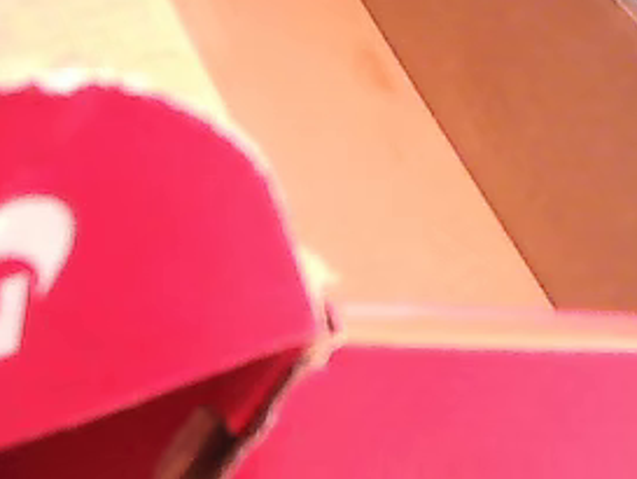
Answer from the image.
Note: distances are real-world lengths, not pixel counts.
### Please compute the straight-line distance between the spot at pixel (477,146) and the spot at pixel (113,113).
~332 mm

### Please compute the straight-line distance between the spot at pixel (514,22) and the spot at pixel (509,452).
~263 mm

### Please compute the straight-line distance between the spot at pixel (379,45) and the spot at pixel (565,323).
~311 mm

